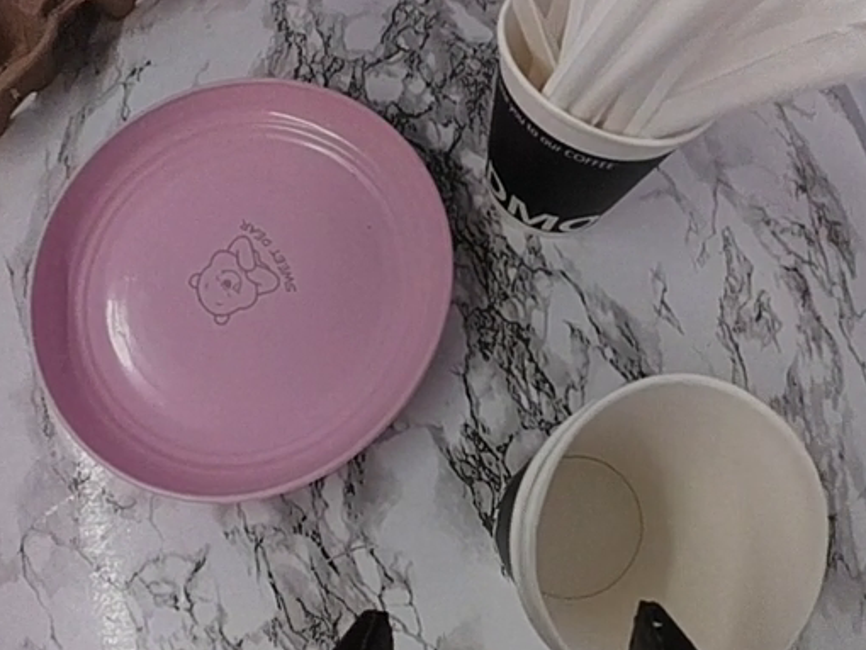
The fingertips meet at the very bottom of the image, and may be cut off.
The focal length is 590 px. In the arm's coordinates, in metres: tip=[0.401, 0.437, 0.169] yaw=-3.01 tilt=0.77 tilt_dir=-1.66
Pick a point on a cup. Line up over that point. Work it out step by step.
Cup: at (646, 498)
Where the gripper would land: (435, 564)
Gap right in the image ≈ 0.084 m
Gap up in the image ≈ 0.027 m
Image right, in the arm's axes = (cos(yaw), sin(yaw)) = (cos(-3.01), sin(-3.01)) = (-0.991, -0.131)
Image up, in the arm's axes = (-sin(yaw), cos(yaw)) = (0.131, -0.991)
Move = gap right × image right + gap up × image up = 0.084 × (-0.991, -0.131) + 0.027 × (0.131, -0.991) = (-0.080, -0.038) m
Target = tip + move = (0.401, 0.437) + (-0.080, -0.038) = (0.321, 0.399) m
Distance to move = √((-0.080)² + (-0.038)²) = 0.089 m
Lined up before moving (within 0.02 m)? 0.089 ≥ 0.02, so no
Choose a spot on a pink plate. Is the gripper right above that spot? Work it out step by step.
Pink plate: at (241, 277)
Where the gripper would land: (435, 564)
Gap right in the image ≈ -0.093 m
Gap up in the image ≈ 0.123 m
Image right, in the arm's axes = (cos(yaw), sin(yaw)) = (cos(-3.01), sin(-3.01)) = (-0.991, -0.131)
Image up, in the arm's axes = (-sin(yaw), cos(yaw)) = (0.131, -0.991)
Move = gap right × image right + gap up × image up = -0.093 × (-0.991, -0.131) + 0.123 × (0.131, -0.991) = (0.108, -0.110) m
Target = tip + move = (0.401, 0.437) + (0.108, -0.110) = (0.509, 0.327) m
Distance to move = √(0.108² + (-0.110)²) = 0.154 m
Lined up (within 0.02 m)? 0.154 ≥ 0.02, so no
